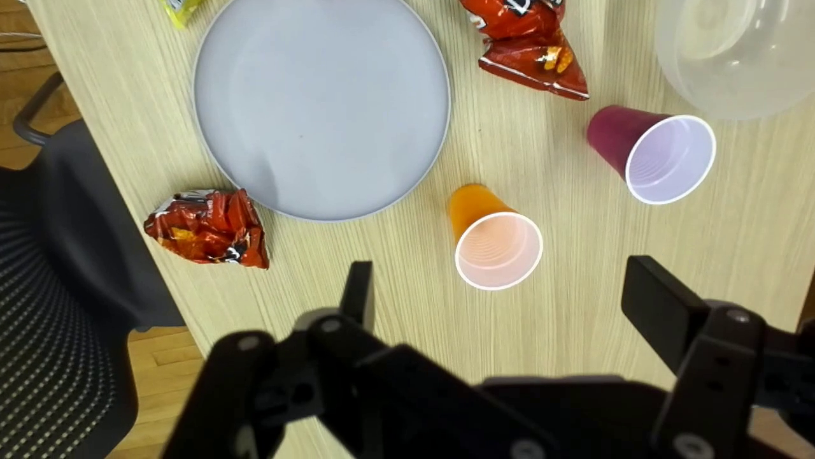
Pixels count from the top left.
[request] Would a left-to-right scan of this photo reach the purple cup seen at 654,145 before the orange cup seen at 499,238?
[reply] no
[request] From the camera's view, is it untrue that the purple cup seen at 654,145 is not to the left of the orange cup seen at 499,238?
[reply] no
